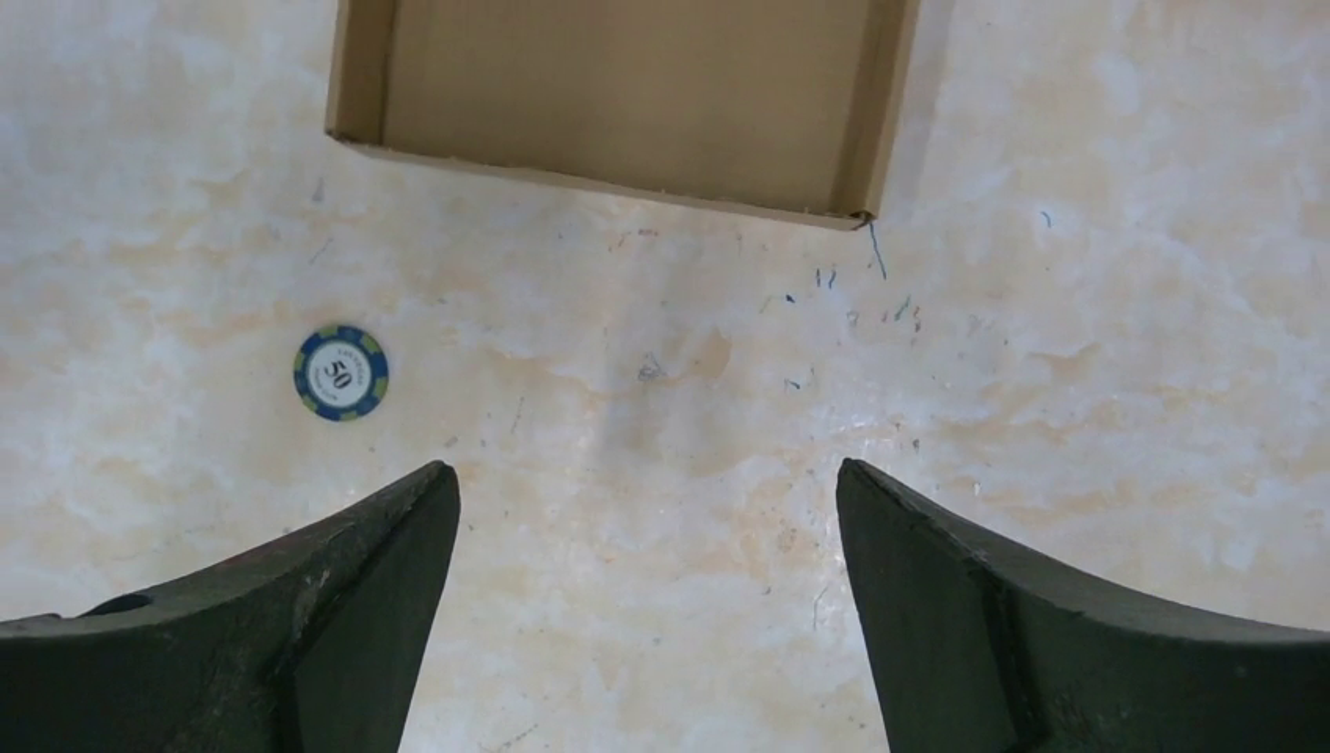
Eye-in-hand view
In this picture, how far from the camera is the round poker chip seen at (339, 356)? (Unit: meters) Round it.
I'd say 0.28 meters.
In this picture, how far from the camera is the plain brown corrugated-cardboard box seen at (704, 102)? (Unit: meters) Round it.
I'd say 0.27 meters.
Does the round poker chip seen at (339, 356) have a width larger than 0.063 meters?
No
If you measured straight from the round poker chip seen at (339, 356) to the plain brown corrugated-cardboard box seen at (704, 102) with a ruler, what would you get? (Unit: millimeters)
About 181 millimeters.
